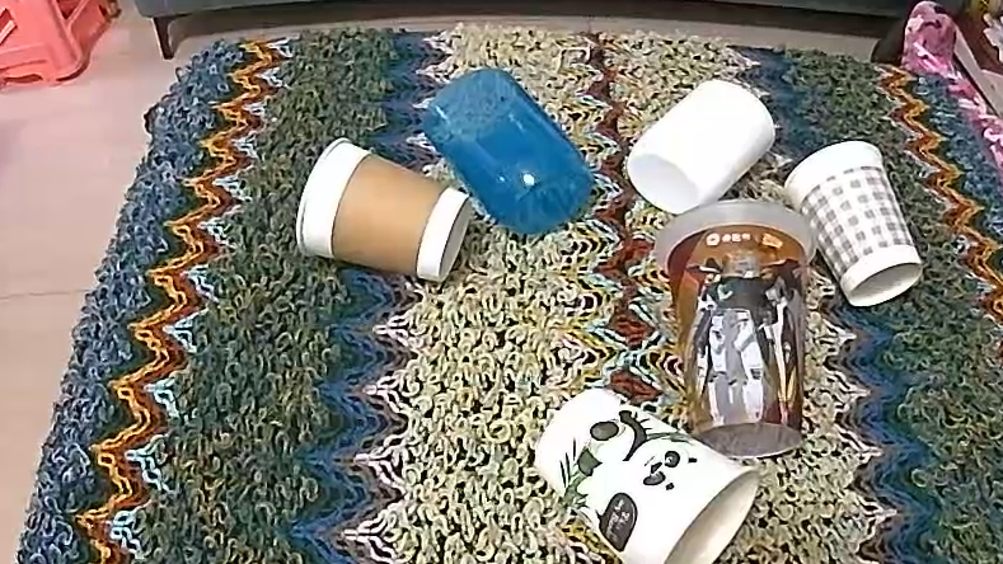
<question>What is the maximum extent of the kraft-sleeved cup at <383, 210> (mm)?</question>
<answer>around 92 mm</answer>
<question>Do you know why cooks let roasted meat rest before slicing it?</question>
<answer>Resting helps the meat hold on to its juices, so less runs out when it is cut.</answer>
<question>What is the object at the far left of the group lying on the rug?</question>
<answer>It is a white cup with a brown band around its middle, lying on its side.</answer>
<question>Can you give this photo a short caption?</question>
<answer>Assorted cups scattered across a colorful zigzag-patterned rug.</answer>
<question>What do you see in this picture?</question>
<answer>Several paper and plastic cups, most of them lying on their sides, are spread over a shaggy multicolored rug, with the edge of a piece of furniture behind it.</answer>
